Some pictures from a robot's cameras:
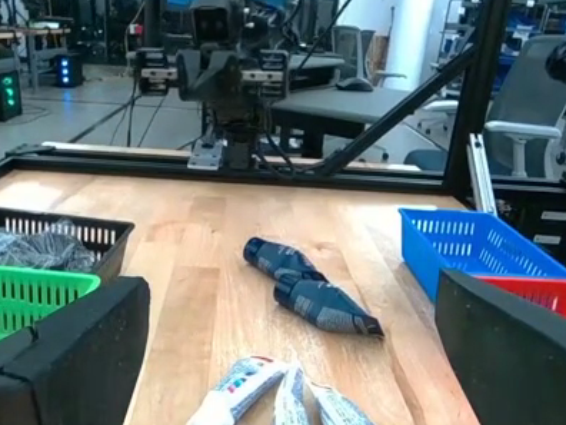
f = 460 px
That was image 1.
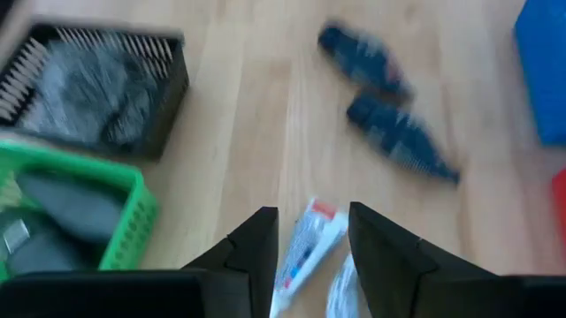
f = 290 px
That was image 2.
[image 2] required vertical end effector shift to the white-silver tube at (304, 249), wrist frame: 7.2 centimetres down
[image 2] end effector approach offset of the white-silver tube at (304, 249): 7.2 centimetres
